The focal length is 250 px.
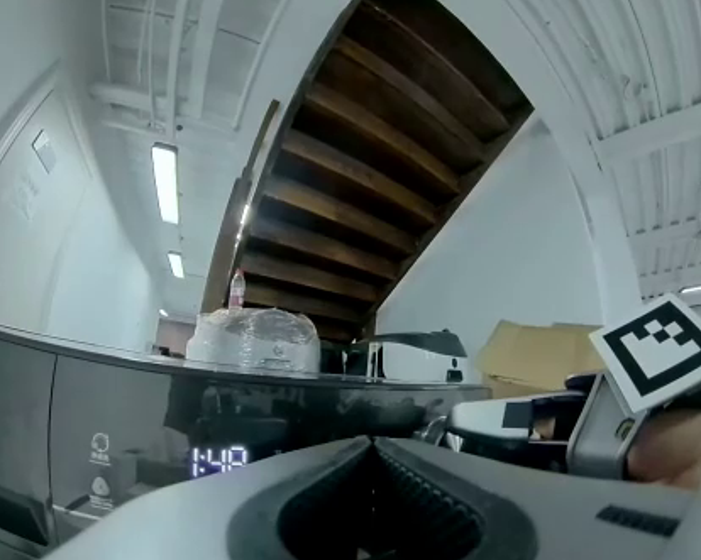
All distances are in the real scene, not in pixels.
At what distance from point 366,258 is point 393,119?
3.211 feet

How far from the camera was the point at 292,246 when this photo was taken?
167.0 centimetres

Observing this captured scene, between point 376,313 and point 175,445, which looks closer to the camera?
point 175,445

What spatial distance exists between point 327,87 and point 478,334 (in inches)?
65.02

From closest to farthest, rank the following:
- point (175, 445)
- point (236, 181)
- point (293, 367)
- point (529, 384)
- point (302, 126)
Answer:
point (175, 445)
point (529, 384)
point (293, 367)
point (302, 126)
point (236, 181)

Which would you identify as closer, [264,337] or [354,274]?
[264,337]

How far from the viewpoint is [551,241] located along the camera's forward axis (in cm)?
119.1

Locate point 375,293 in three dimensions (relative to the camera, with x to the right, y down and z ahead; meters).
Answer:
(0.215, 0.117, 2.228)

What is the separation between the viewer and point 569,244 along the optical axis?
1.099 m

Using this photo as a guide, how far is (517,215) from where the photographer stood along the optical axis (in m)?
1.395

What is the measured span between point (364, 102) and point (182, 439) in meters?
1.597

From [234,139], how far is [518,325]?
2094mm

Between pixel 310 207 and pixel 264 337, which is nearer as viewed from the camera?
pixel 264 337

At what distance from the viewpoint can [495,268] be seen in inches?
57.25

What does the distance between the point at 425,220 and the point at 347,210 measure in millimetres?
571

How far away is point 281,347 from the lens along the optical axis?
0.986 metres

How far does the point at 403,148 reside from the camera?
1.426 m

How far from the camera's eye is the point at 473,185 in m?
1.618

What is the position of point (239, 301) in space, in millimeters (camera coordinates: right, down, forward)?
(-532, 97, 1175)

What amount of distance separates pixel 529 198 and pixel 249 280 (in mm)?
1991

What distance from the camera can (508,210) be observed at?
145.1cm

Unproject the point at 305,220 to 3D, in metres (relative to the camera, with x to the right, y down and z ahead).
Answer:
(-0.296, -0.394, 1.681)

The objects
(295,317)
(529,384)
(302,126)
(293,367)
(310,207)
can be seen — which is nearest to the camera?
(529,384)
